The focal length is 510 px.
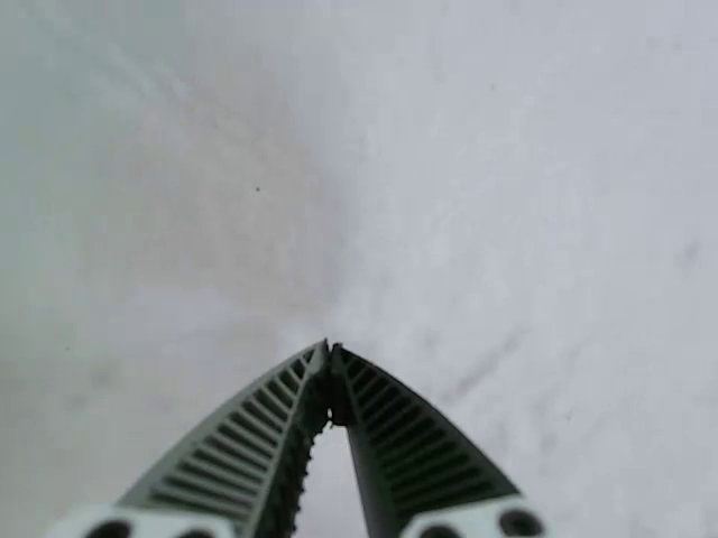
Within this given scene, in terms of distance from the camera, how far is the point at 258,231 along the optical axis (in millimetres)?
131

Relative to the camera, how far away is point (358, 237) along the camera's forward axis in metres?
0.133

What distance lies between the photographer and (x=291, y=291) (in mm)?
133

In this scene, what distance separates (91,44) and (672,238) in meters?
0.158

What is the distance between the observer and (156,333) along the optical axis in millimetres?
132

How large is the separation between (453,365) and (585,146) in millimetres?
68

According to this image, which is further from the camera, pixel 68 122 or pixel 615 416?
pixel 615 416

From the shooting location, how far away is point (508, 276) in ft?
0.451

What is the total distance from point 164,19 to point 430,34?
0.213 feet

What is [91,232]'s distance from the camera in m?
0.128

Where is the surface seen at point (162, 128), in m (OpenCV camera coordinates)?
(-0.049, -0.035, 0.126)

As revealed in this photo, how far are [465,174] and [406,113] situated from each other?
2.2cm

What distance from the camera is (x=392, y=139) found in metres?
0.130

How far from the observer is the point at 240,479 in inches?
3.40

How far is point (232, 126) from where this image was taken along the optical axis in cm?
12.7

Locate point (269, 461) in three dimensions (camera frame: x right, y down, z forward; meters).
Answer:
(-0.016, 0.034, 0.090)

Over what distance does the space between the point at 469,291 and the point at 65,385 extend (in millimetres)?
109

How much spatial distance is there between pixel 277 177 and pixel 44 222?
59mm

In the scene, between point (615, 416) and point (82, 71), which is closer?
point (82, 71)

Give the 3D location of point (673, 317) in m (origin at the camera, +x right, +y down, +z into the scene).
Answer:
(0.088, 0.013, 0.143)
